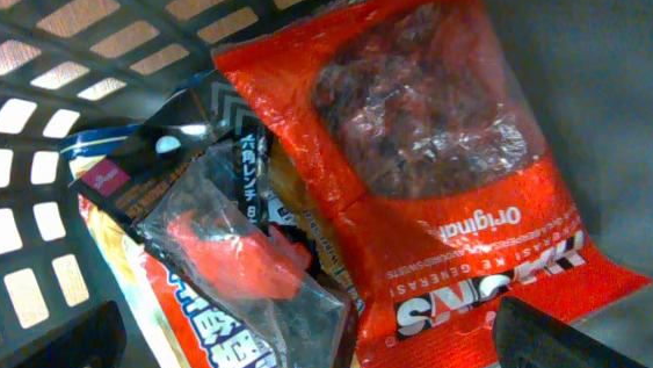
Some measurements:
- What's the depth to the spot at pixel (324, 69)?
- 5.5in.
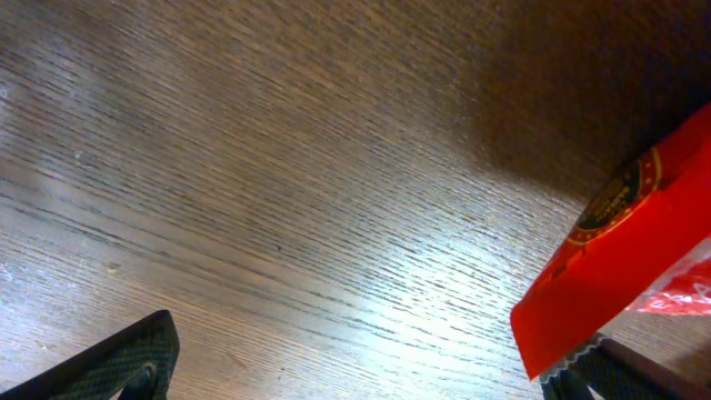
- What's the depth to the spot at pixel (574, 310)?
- 3.2in.
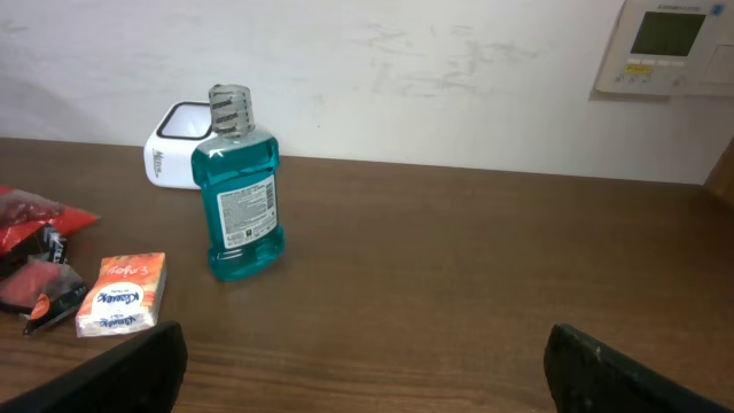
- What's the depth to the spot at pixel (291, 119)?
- 24.1in.
